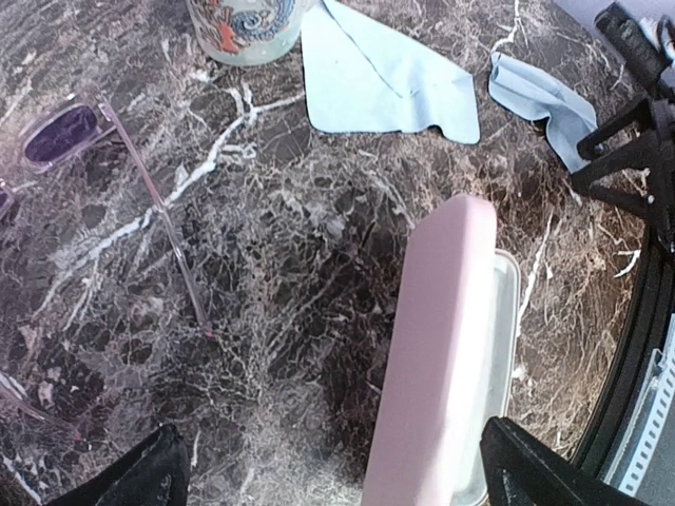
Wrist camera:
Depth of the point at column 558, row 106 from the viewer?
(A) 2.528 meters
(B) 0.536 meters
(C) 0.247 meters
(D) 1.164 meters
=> (C) 0.247 meters
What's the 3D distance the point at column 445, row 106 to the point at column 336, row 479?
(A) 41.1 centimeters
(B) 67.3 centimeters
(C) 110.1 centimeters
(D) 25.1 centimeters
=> (D) 25.1 centimeters
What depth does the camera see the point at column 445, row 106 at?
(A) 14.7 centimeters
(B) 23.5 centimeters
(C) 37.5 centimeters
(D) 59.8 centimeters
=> (B) 23.5 centimeters
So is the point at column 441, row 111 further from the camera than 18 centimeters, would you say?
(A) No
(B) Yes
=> (B) Yes
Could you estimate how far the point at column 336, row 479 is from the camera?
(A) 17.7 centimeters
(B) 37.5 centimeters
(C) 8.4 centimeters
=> (A) 17.7 centimeters
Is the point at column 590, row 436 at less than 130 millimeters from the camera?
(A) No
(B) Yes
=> (A) No
